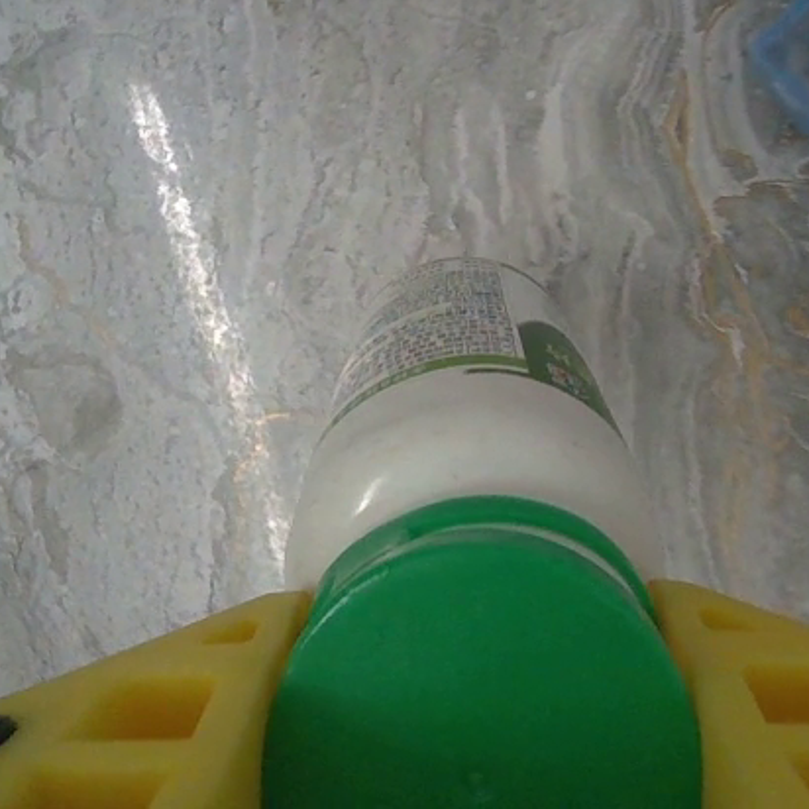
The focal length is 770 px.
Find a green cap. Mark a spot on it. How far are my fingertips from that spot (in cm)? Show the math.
Where the fingertips would meet: at (476, 629), depth ~ 9.3 cm
Green cap: at (480, 662), depth ~ 6.5 cm
Ahead = object depth - fingertip depth = 6.5 - 9.3 = -2.8 cm
Right of the fingertips ~ 0.0 cm
Down from the fingertips ~ -0.8 cm
Total distance = sqrt(ahead**2 + right**2 + down**2) = sqrt((-2.8)**2 + 0.0**2 + (-0.8)**2) = 2.9 cm
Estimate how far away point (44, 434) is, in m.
0.226
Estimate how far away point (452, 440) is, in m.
0.088
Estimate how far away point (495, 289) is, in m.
0.135
